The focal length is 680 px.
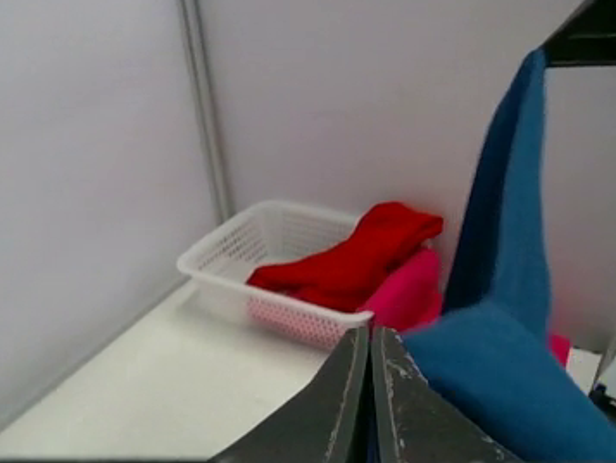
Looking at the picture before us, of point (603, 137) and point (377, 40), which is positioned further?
point (377, 40)

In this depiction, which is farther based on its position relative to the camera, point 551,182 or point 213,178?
point 213,178

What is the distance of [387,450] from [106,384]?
0.999 metres

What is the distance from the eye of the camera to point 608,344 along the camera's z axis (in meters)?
1.017

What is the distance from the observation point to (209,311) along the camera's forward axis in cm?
114.3

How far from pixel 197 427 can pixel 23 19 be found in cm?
57.2

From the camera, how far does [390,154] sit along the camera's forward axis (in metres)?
1.095

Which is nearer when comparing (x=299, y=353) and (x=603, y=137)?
(x=603, y=137)

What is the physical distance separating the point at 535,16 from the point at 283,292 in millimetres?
583

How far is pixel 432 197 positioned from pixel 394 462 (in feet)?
3.385

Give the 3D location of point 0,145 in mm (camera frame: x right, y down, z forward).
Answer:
(-390, -108, 911)

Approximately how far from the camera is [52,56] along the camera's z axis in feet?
3.120

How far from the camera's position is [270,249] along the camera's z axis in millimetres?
1271

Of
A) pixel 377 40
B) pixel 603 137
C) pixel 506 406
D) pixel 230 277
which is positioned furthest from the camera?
pixel 230 277

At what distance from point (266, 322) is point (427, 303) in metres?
0.255

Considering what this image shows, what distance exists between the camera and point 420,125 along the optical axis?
40.95 inches

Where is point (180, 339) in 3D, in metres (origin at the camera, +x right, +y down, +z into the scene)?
(-0.200, 0.172, 1.091)

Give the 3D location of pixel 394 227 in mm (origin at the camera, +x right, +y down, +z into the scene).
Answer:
(138, -6, 1070)

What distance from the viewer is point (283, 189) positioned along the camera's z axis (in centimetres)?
125.0

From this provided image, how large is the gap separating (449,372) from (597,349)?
989mm

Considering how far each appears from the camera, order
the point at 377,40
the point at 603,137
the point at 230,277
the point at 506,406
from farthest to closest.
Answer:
the point at 230,277 → the point at 377,40 → the point at 603,137 → the point at 506,406

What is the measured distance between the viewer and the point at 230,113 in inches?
48.33

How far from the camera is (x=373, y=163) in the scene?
1.121 metres
